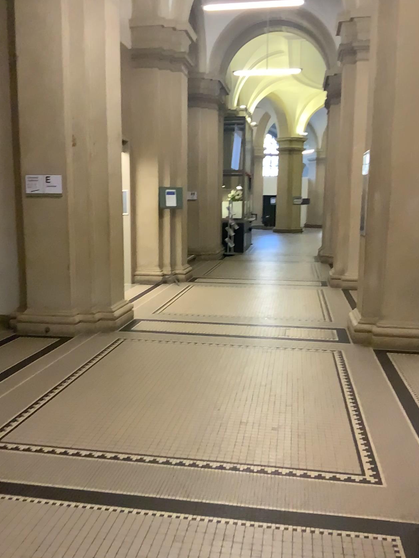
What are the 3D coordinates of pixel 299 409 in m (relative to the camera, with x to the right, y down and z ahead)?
(0.66, 0.95, 3.88)

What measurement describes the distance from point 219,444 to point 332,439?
0.72 metres

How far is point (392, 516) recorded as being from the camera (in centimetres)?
258

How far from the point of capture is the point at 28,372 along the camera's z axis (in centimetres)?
456

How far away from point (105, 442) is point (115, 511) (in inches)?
30.0

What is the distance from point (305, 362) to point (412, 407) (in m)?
1.17

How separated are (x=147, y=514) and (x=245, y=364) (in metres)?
2.42

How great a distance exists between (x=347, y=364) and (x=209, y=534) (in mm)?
2762

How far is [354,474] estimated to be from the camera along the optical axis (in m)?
2.97

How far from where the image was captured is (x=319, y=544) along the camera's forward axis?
2372mm

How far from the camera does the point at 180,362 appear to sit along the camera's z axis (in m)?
4.95

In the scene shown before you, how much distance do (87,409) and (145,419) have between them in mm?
458

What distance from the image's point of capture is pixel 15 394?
4.06m

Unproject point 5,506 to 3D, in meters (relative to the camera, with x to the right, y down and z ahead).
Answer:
(-1.02, 1.14, 2.64)

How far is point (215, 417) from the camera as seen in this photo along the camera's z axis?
373 centimetres

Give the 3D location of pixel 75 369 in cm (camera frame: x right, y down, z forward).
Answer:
(-118, 80, 467)

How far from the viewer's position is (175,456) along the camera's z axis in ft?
10.3

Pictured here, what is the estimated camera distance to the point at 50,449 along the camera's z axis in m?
3.19
